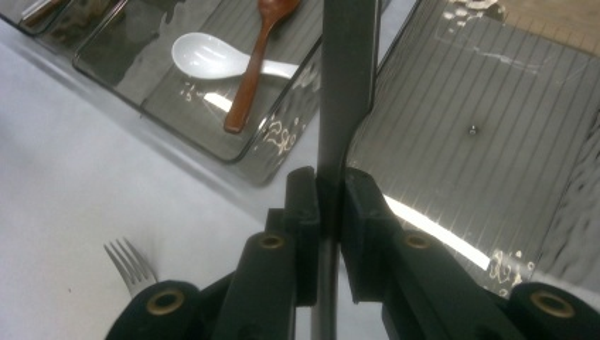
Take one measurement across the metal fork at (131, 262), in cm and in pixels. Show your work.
Real size ≈ 2.2 cm
Edge pixels: (119, 270), (142, 257)
Size in the image = √((142 - 119)² + (270 - 257)²) = 26 px
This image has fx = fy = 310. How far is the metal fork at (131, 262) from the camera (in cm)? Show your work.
Depth = focal length · real size / size in the image = 310 · 2.2 / 26 = 26.2 cm
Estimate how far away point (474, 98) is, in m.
0.249
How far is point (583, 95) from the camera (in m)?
0.239
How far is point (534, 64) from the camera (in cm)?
25.1
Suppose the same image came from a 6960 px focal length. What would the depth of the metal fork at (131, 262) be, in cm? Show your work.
Depth = focal length · real size / size in the image = 6960 · 2.2 / 26 = 588.9 cm
